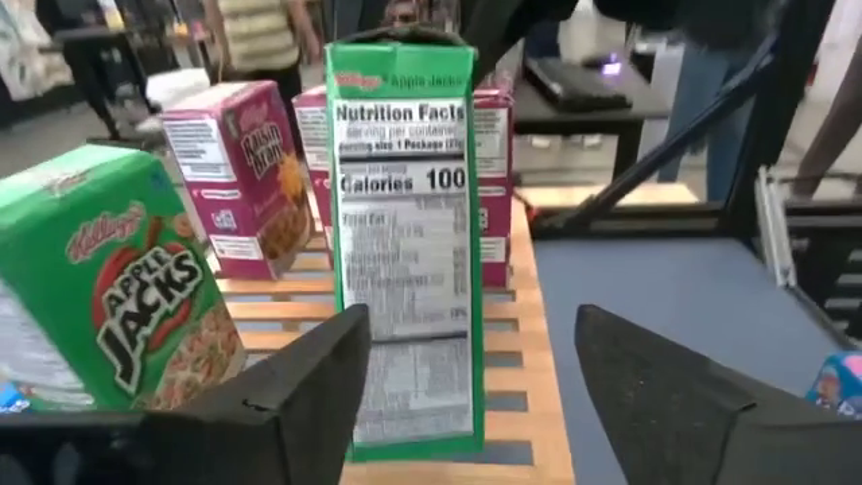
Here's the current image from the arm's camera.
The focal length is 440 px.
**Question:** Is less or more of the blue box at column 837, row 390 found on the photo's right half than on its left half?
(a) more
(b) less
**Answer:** (a)

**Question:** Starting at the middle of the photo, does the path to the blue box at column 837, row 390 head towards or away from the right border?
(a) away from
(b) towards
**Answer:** (b)

